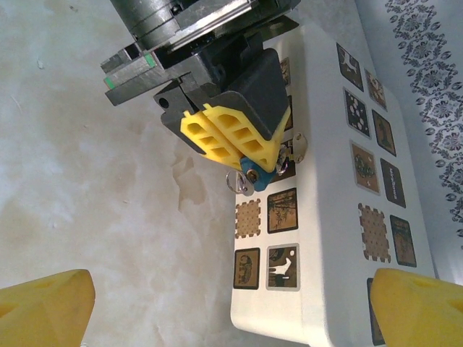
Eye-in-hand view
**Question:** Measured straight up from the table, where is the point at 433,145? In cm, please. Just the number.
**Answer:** 3.9

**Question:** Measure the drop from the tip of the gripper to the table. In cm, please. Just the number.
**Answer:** 11.6

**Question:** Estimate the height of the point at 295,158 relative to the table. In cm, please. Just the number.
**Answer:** 7.5

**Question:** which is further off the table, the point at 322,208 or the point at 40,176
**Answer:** point at 322,208

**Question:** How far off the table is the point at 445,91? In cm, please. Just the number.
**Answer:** 8.1

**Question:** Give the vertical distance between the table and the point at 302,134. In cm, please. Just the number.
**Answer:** 8.1

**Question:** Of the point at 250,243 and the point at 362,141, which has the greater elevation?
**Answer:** point at 362,141

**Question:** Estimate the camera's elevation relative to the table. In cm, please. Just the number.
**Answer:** 19.7

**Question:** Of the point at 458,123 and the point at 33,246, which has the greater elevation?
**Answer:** point at 458,123

